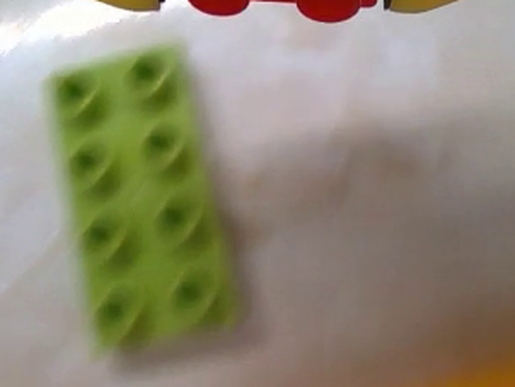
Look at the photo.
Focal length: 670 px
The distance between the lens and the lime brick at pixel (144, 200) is 143 millimetres.
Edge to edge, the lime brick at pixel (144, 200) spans 31 millimetres.
